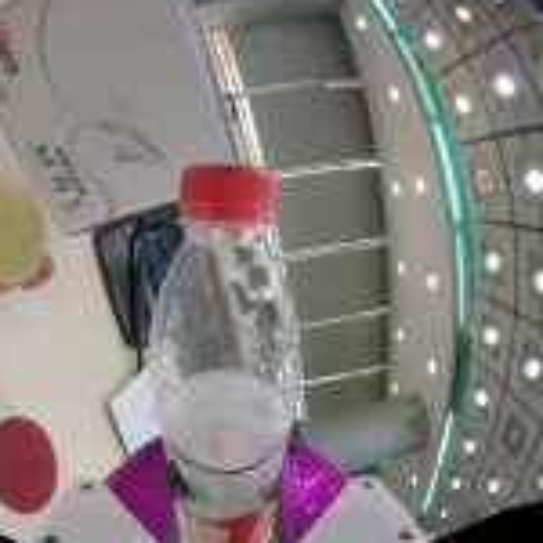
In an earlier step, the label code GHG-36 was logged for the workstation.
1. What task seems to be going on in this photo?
The gripper seems to be grasping a plastic bottle to move it.
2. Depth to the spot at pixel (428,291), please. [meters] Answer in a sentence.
Looking through the camera, the spot at pixel (428,291) is about 3.84 m away.
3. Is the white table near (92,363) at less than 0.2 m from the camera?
No.
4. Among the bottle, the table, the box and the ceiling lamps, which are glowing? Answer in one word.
Lamps
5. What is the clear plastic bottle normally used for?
It is used for holding a drink.
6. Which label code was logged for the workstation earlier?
GHG-36
